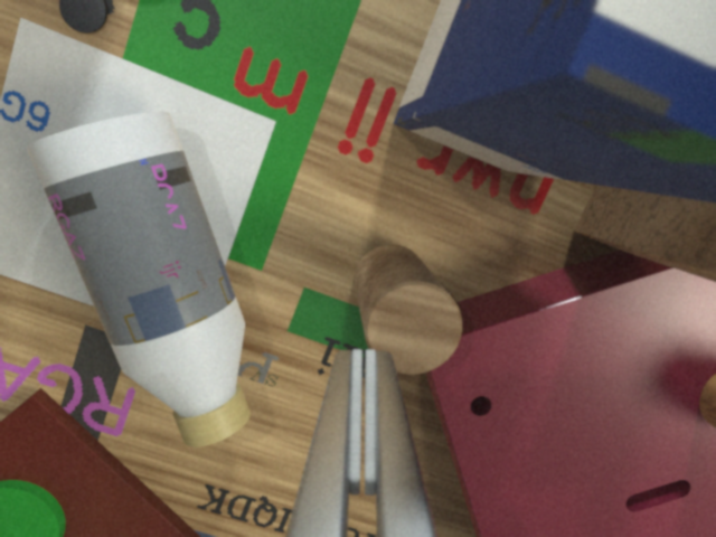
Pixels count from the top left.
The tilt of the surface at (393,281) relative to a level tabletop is 89 deg.
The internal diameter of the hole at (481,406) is 0.9 centimetres.
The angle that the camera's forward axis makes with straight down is 14 deg.
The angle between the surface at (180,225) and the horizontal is 53 deg.
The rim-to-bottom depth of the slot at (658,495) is 0.8 centimetres.
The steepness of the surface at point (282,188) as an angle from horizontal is 0 deg.
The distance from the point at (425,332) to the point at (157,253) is 9.9 centimetres.
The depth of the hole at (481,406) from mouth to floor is 1.4 centimetres.
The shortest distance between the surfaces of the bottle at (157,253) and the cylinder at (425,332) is 4.9 centimetres.
